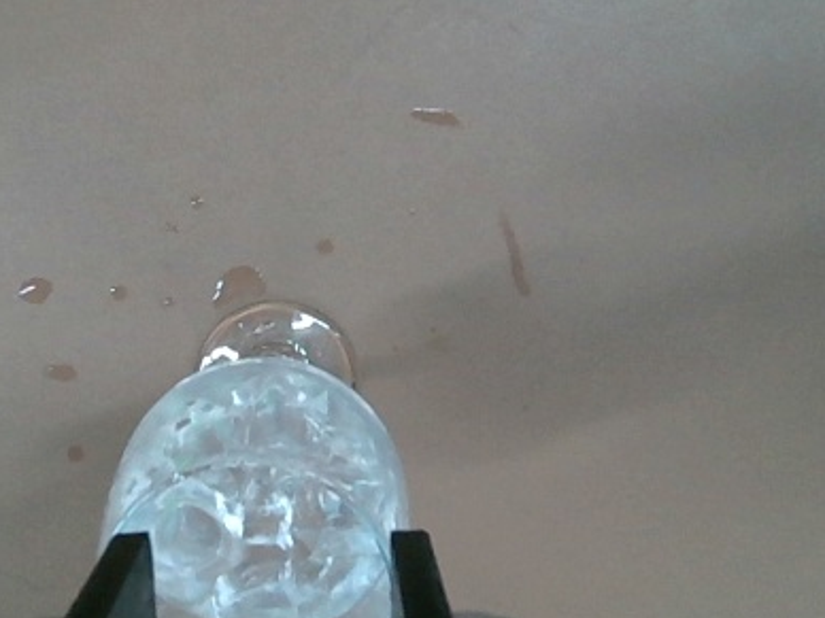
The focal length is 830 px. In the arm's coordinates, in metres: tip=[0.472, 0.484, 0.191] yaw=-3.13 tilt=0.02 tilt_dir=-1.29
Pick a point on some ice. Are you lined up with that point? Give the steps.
Ice: at (258, 536)
Going straight down, the gripper lands at: (271, 554)
Error right in the picture ≈ -0.002 m
Error up in the picture ≈ 0.004 m
Picture right, in the arm's axes = (cos(yaw), sin(yaw)) = (cos(-3.13), sin(-3.13)) = (-1.000, -0.012)
Picture up, in the arm's axes = (-sin(yaw), cos(yaw)) = (0.012, -1.000)
Move = error right · picture right + error up · picture up = -0.002 · (-1.000, -0.012) + 0.004 · (0.012, -1.000) = (0.002, -0.004) m
New position = tip + move = (0.472, 0.484) + (0.002, -0.004) = (0.474, 0.480) m
Distance to move = √(0.002² + (-0.004)²) = 0.004 m
Lined up (within 0.02 m)? 0.004 < 0.02, so yes
